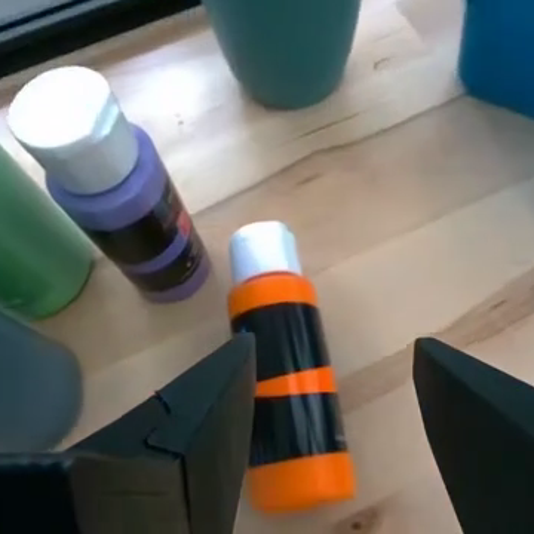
In the wrist view, how should the gripper be shifted to sit in line with the orange bottle located at (288, 389)? 0.01 m to the left / 0.03 m down.
How much should the hand move up or down, in its own frame, to line up with the small purple bottle located at (117, 184)? 0.03 m up.
What is the forward (approach-axis) distance from the jaw tips to the small purple bottle located at (117, 184)? 0.04 m.
How far must the end effector move forward until its tips are level with the orange bottle located at (288, 389)? 0.03 m.
Give the horizontal offset in the image from the fingertips to the small purple bottle located at (117, 184). 0.06 m to the left.
